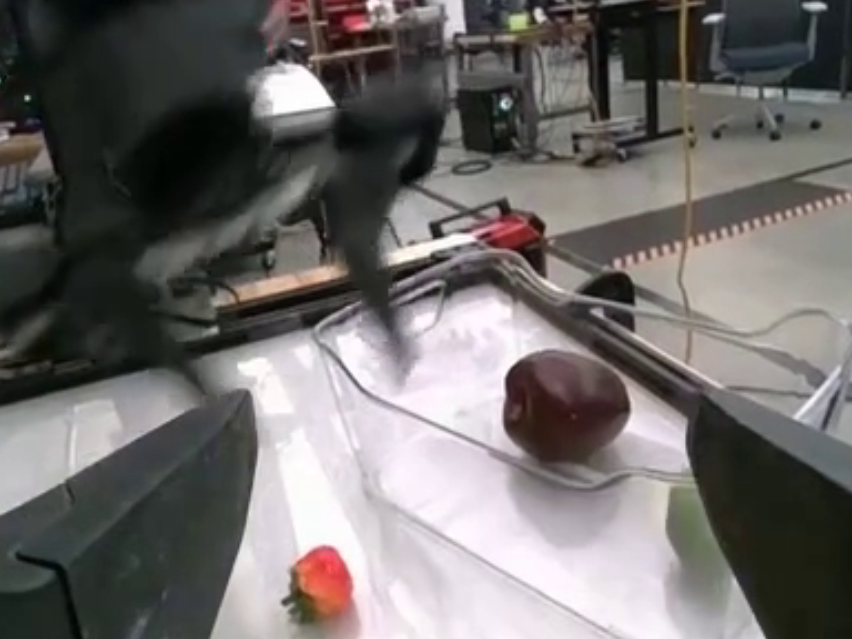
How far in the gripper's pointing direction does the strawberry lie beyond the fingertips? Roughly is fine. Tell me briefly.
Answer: Approximately 183 millimetres.
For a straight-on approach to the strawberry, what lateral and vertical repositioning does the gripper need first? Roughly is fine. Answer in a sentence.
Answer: Move the gripper 52 millimetres to the left and 193 millimetres down.
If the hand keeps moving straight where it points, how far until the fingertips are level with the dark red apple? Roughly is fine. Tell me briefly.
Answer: Approximately 267 millimetres.
